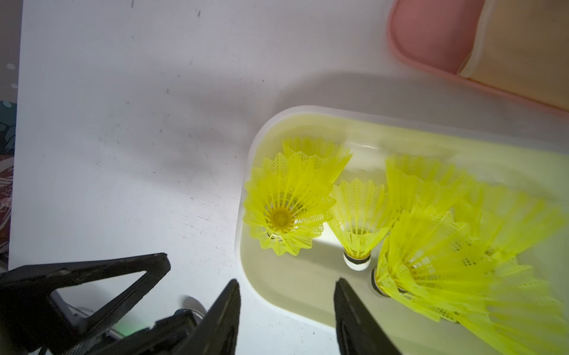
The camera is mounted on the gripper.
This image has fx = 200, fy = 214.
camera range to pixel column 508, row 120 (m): 0.171
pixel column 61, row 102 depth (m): 0.286
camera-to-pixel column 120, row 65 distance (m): 0.258
